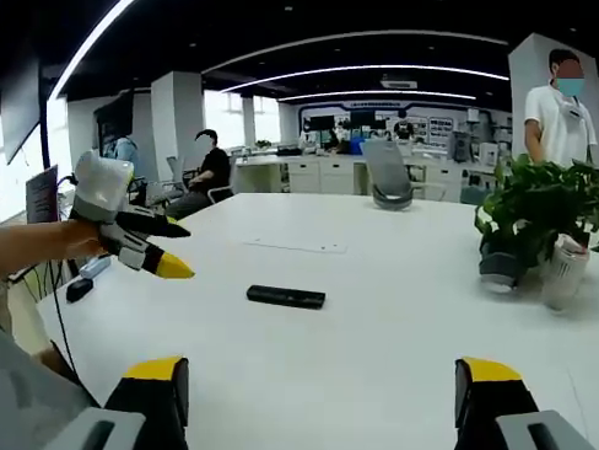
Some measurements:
Which of pixel column 519, row 112 or pixel column 422, row 196 is the shorter distance from the camera?
[1] pixel column 422, row 196
[2] pixel column 519, row 112
2
Give the depth of pixel column 190, row 137 relative to the camera.
[1] 4.18 meters
[2] 2.33 meters
1
Pixel column 519, row 112 from pixel column 422, row 196, distance?
[1] 1.48 meters
[2] 2.43 meters
1
What is the distance between the camera and pixel column 373, row 87?
[1] 7.23 meters
[2] 5.02 meters
[3] 3.49 meters
[4] 2.42 meters
2
Give the depth of pixel column 231, row 305 relative to the camera.
[1] 0.23 meters
[2] 0.16 meters
[3] 0.47 meters
[4] 0.33 meters
3
